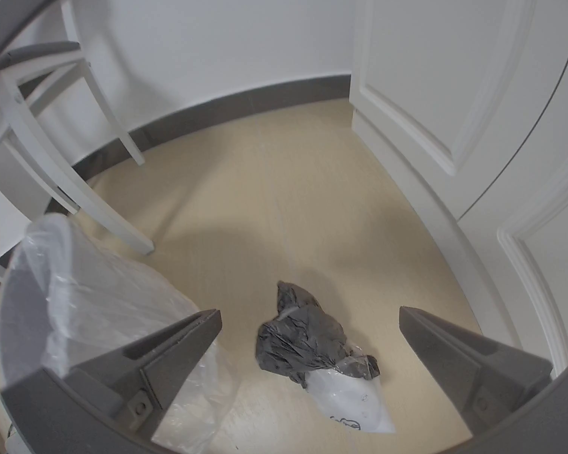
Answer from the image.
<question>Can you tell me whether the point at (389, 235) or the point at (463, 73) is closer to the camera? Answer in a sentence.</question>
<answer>It looks like the point at (463, 73) is nearer.</answer>
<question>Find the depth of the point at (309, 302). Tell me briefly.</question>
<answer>21.1 centimeters.</answer>
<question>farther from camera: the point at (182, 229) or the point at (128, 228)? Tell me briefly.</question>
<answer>Probably the point at (182, 229).</answer>
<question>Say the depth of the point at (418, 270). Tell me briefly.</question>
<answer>Somewhere near 28.2 centimeters.</answer>
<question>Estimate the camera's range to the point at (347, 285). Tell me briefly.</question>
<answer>Roughly 29.4 centimeters.</answer>
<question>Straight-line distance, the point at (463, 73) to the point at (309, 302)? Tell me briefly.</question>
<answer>About 33.1 centimeters, straight-line.</answer>
